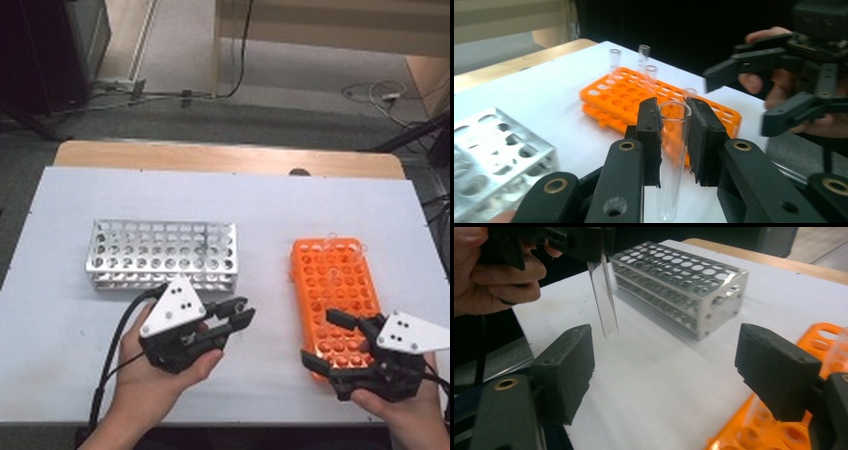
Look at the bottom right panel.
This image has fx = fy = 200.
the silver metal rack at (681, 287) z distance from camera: 28 centimetres
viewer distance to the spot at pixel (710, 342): 30 centimetres
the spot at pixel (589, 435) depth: 22 centimetres
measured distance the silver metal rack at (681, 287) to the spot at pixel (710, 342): 9 centimetres
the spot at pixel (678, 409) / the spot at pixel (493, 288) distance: 22 centimetres
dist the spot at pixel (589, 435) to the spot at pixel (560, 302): 31 centimetres
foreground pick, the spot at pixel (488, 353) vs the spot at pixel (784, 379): the spot at pixel (784, 379)
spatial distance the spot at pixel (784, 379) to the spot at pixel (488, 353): 160 centimetres
